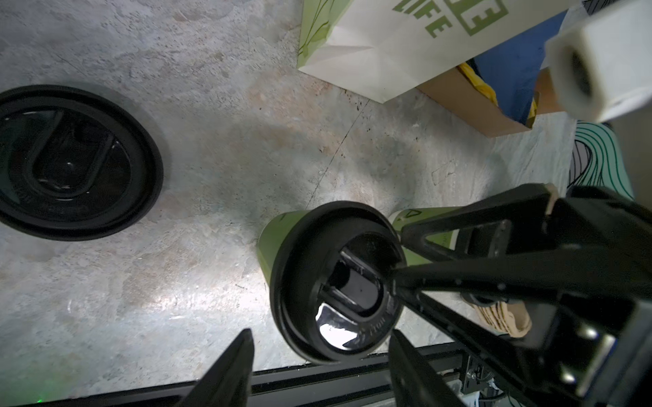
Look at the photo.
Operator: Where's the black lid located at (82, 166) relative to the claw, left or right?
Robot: For the black lid located at (82, 166), it's left.
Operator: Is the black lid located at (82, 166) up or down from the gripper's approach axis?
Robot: Move the gripper up.
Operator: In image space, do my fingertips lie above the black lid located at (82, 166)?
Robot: No.
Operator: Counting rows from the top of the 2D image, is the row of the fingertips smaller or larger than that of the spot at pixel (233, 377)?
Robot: The row number is smaller for the fingertips.
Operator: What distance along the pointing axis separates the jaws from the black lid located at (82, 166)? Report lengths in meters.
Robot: That'd be 0.075 m.
